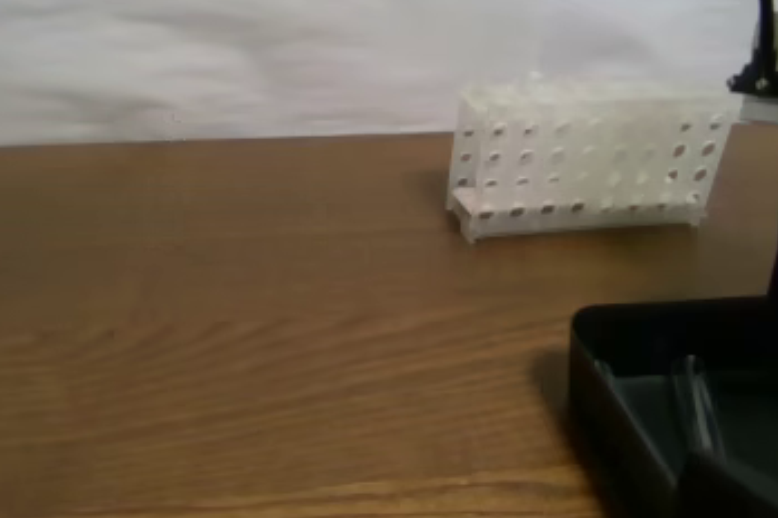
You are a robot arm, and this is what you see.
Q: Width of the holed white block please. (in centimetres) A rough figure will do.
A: 10 centimeters
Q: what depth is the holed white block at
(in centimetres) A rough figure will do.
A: 48 centimeters
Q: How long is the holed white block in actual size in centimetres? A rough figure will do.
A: 18 centimeters
